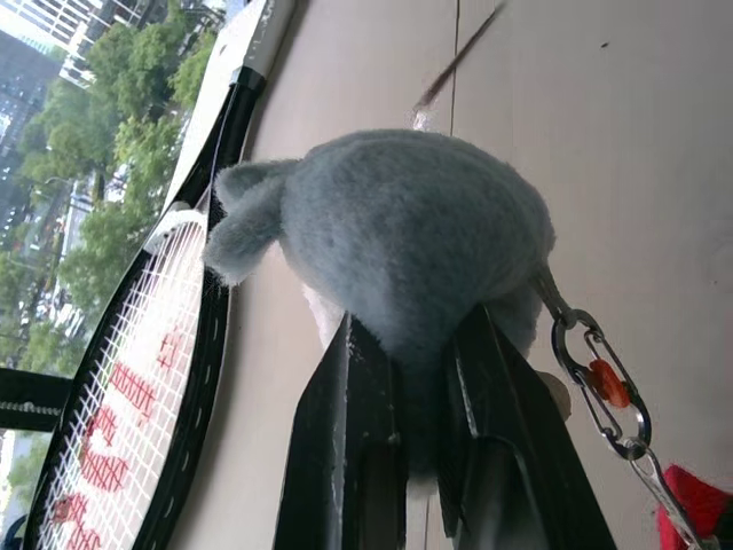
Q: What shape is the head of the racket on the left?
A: The racket's head is a long oval.
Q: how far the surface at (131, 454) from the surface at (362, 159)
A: 0.30 meters.
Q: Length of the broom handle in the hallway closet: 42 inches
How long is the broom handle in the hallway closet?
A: 42 inches.
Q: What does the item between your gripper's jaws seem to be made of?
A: It seems to be made of soft, fuzzy plush fabric.
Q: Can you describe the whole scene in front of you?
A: My dark gripper jaws are around a fuzzy grey-blue plush item with a metal clip attached, over a pale surface. A black and white racket with red markings on its strings lies to the left. Beyond it there are green trees and buildings outside.
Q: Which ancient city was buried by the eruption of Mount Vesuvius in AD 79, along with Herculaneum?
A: The city was Pompeii.
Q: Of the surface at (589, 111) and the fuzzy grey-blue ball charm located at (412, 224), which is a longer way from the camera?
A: The surface at (589, 111).
